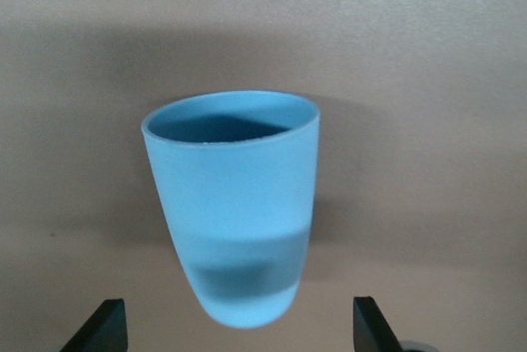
(1) Should the gripper go up or down in the onboard camera view so it's aimed squarely at the small light-blue tapered plastic cup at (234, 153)?
Solution: Up.
